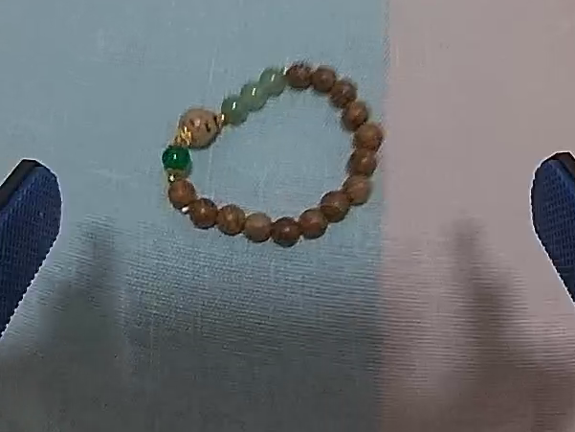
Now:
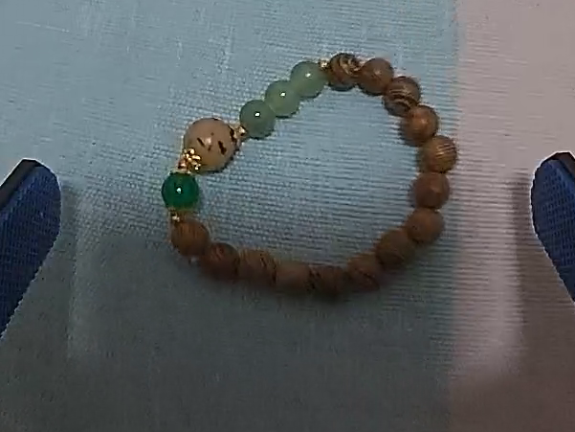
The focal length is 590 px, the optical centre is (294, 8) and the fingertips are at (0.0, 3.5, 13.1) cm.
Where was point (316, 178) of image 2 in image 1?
[277, 155]
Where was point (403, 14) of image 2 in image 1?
[348, 36]
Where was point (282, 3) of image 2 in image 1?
[256, 27]
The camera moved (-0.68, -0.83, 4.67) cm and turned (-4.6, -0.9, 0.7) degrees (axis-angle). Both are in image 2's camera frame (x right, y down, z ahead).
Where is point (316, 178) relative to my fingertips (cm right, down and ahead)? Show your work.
Match in image 1: (277, 155)
Lens distortion: small
Without the rotation = (277, 155) rotated by (4.6, 0.9, -0.7) degrees = (288, 106)
Shift in y = 106 − 178 = -72 px
Pixels from centre = 106 − 8 = 98 px
Depth = (focal length × move down − pixels from centre × move ahead) / shift = (590 × (-0.83) − 98 × 4.67) / (-72) = (-489.7 − 457.66) / (-72) = -947.36 / (-72) = 13.2 cm
Right of the camera = (x − centre x) × depth / focal length = (316 − 294) × 13.2 / 590 = 0.5 cm
Down from the camera = (y − centre y) × depth / focal length = (178 − 8) × 13.2 / 590 = 3.8 cm
Offset = (right, down, depth) − fingertips = (0.5, 3.8, 13.2) − (0.0, 3.5, 13.1) = (0.5, 0.3, 0.1) cm
Between the fingers? yes
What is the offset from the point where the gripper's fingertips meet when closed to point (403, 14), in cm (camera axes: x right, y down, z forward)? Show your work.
Match in image 1: (348, 36)
Lens distortion: small
Without the rotation = (348, 36) rotated by (4.6, 0.9, -0.7) degrees = (357, -12)
Shift in x = 357 − 403 = -46 px
Pixels from centre = 357 − 294 = 63 px
Depth = (focal length × move right − pixels from centre × move ahead) / shift = (590 × (-0.68) − 63 × 4.67) / (-46) = (-401.2 − 294.21) / (-46) = -695.41 / (-46) = 15.1 cm
Right of the camera = (x − centre x) × depth / focal length = (403 − 294) × 15.1 / 590 = 2.8 cm
Down from the camera = (y − centre y) × depth / focal length = (14 − 8) × 15.1 / 590 = 0.2 cm
Offset = (right, down, depth) − fingertips = (2.8, 0.2, 15.1) − (0.0, 3.5, 13.1) = (2.8, -3.3, 2.0) cm
Between the fingers? no
